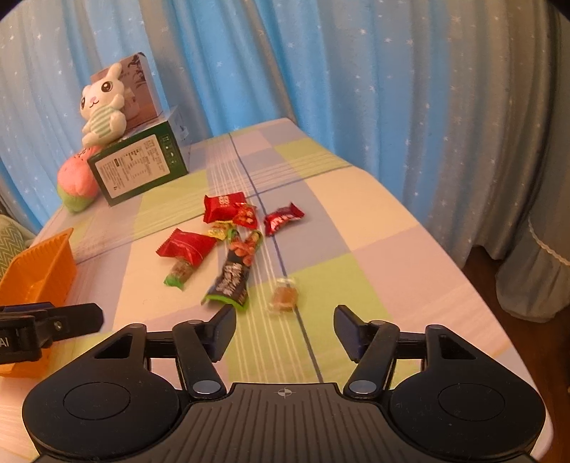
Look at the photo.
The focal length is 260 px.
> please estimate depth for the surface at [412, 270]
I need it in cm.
The z-distance from the camera to the surface at [412, 270] is 25.2 cm.
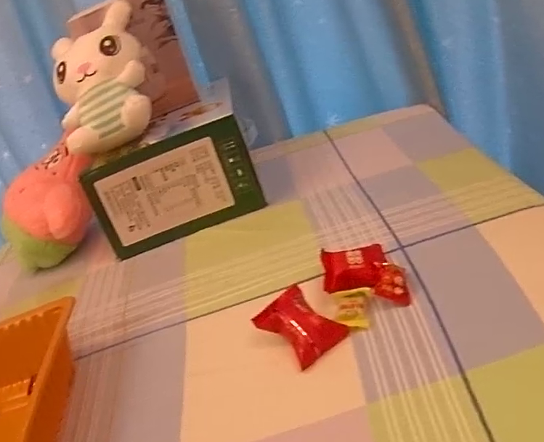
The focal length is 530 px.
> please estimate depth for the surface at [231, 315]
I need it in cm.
The z-distance from the camera to the surface at [231, 315] is 51.3 cm.
